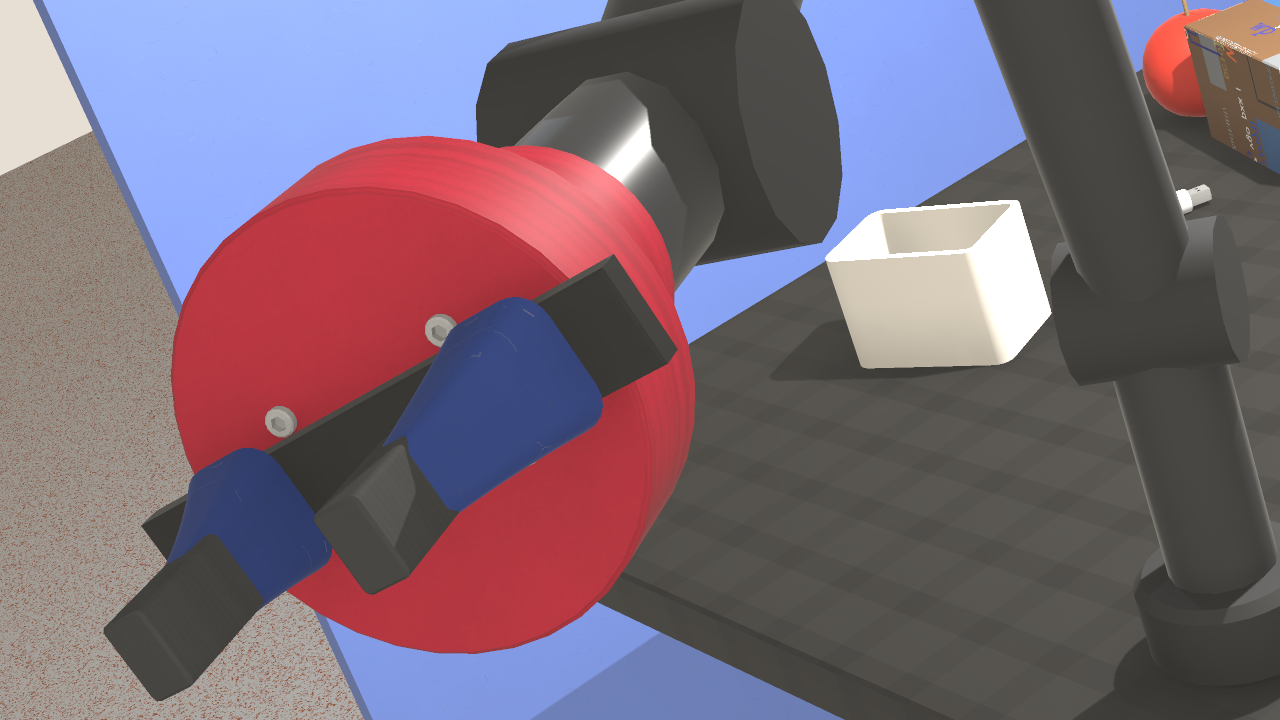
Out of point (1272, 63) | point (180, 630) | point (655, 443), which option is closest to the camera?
point (180, 630)

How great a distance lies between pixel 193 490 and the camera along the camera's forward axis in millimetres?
344

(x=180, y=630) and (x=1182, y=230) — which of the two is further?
(x=1182, y=230)

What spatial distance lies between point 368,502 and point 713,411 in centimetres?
92.1

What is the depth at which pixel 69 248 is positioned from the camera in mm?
4515

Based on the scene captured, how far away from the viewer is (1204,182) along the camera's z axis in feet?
4.130

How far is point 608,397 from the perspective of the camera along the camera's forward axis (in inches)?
12.91

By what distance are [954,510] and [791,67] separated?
59.4 centimetres

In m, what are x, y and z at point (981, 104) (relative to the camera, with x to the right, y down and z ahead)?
(0.269, -0.201, 1.755)

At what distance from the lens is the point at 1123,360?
78.5 cm

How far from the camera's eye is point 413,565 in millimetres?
289

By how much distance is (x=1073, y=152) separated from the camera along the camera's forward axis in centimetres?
73.7

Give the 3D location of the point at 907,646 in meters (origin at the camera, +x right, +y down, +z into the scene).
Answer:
(0.112, 0.119, 0.929)

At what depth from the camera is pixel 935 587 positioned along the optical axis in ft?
3.162

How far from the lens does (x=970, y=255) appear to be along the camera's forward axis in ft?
3.657

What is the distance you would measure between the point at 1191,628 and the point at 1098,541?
13.6cm

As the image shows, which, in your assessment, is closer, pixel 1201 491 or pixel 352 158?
pixel 352 158

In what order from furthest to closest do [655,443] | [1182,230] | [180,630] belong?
1. [1182,230]
2. [655,443]
3. [180,630]

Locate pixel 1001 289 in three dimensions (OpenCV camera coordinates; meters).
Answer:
(0.183, -0.036, 1.131)

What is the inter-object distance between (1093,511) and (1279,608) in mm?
171

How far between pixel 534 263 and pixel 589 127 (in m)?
0.090

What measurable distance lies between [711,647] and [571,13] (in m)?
0.643

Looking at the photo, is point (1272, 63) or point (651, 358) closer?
point (651, 358)
